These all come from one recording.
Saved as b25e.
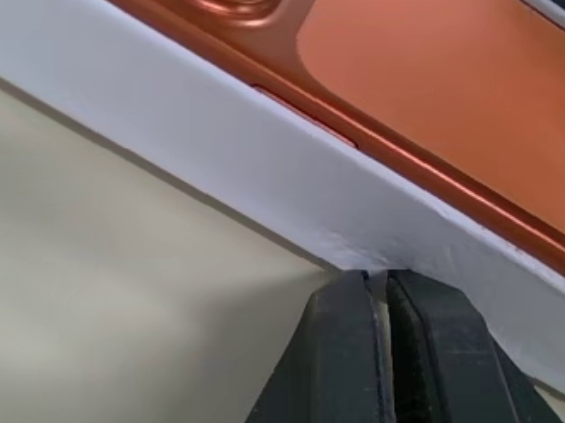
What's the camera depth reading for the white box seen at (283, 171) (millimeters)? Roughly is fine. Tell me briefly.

92 mm from the camera.

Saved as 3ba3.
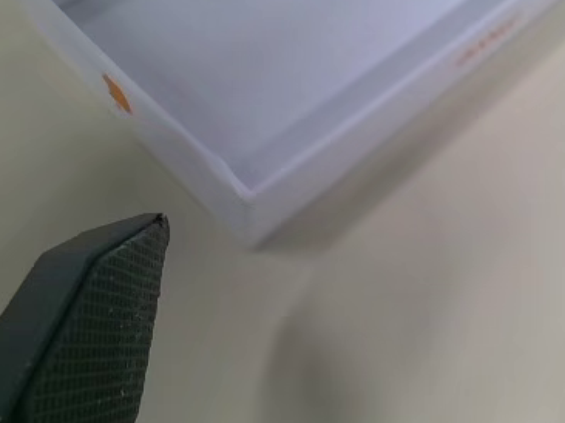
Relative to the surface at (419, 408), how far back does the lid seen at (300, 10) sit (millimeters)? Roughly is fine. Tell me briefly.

Around 57 mm deeper.

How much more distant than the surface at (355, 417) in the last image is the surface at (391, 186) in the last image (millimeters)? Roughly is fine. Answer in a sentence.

The surface at (391, 186) in the last image sits 30 mm further back.

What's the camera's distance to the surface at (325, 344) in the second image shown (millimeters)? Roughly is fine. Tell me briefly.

I'd say 149 mm.

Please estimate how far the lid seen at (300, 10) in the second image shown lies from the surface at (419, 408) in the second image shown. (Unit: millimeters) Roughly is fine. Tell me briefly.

Straight line: 129 mm.

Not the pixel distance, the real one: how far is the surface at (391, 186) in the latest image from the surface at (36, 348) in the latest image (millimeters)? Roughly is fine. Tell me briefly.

It's about 124 mm.

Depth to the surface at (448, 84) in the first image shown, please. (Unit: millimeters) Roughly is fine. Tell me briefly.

108 mm or so.

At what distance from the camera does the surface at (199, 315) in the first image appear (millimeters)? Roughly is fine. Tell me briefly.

About 95 mm.

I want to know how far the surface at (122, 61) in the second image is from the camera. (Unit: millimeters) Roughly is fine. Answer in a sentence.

The camera is 184 mm from the surface at (122, 61) in the second image.

